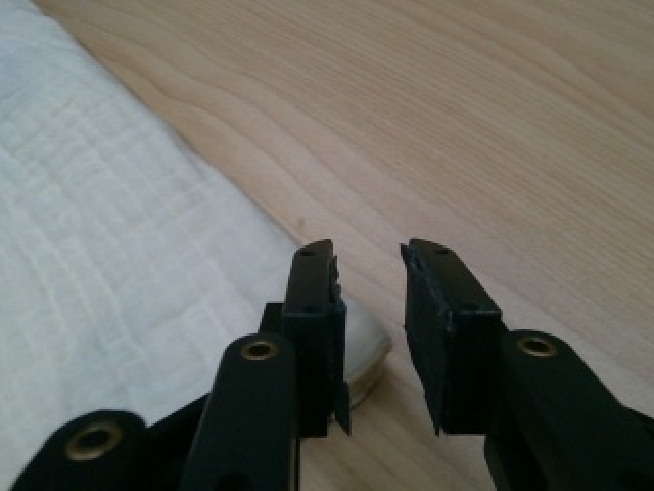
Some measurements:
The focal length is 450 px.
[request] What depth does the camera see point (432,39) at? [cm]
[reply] 20 centimeters.
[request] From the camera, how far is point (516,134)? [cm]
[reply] 17 centimeters.
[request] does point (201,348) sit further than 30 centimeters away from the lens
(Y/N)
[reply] N.
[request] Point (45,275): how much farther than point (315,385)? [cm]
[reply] 8 centimeters.
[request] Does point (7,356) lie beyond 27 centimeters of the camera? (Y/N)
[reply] N.
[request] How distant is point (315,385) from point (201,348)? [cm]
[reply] 7 centimeters.
